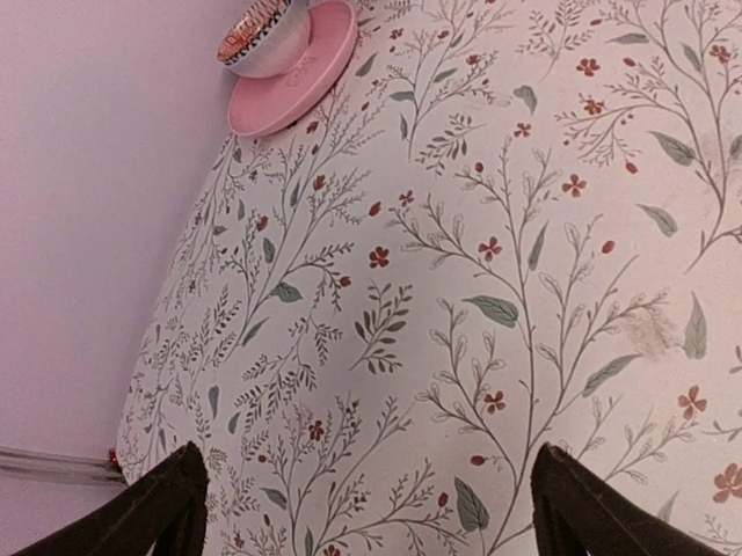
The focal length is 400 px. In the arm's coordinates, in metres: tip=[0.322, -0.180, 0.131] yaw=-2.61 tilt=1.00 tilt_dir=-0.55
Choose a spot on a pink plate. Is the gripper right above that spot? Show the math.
Pink plate: pixel (267, 104)
Spot straight below the gripper: (506, 445)
Offset right in the image ≈ -0.220 m
Offset up in the image ≈ 0.357 m
Image right, in the arm's axes = (cos(yaw), sin(yaw)) = (cos(-2.61), sin(-2.61)) = (-0.862, -0.507)
Image up, in the arm's axes = (-sin(yaw), cos(yaw)) = (0.507, -0.862)
Move = offset right × image right + offset up × image up = -0.220 × (-0.862, -0.507) + 0.357 × (0.507, -0.862) = (0.371, -0.196) m
Target = tip + move = (0.322, -0.180) + (0.371, -0.196) = (0.693, -0.376) m
Length of the move = √(0.371² + (-0.196)²) = 0.420 m
Lined up (within 0.02 m)? 0.420 ≥ 0.02, so no
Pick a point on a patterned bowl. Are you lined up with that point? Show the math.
Patterned bowl: pixel (267, 43)
Spot straight below the gripper: (506, 445)
Offset right in the image ≈ -0.166 m
Offset up in the image ≈ 0.376 m
Image right, in the arm's axes = (cos(yaw), sin(yaw)) = (cos(-2.61), sin(-2.61)) = (-0.862, -0.507)
Image up, in the arm's axes = (-sin(yaw), cos(yaw)) = (0.507, -0.862)
Move = offset right × image right + offset up × image up = -0.166 × (-0.862, -0.507) + 0.376 × (0.507, -0.862) = (0.334, -0.240) m
Target = tip + move = (0.322, -0.180) + (0.334, -0.240) = (0.656, -0.420) m
Length of the move = √(0.334² + (-0.240)²) = 0.411 m
Lined up (within 0.02 m)? 0.411 ≥ 0.02, so no
